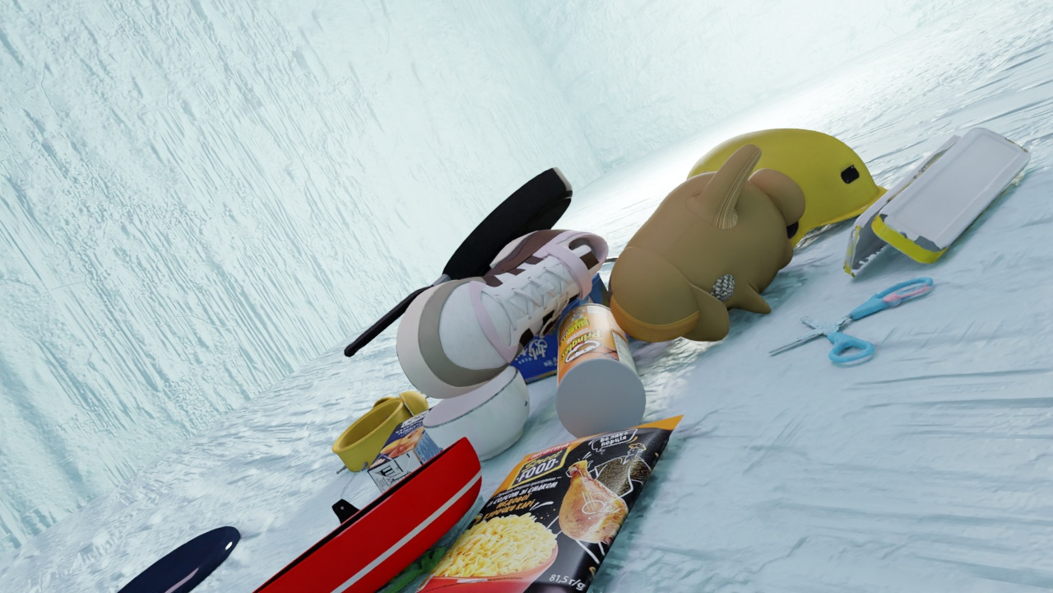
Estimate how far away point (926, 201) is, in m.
0.65
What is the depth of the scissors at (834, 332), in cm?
58.8
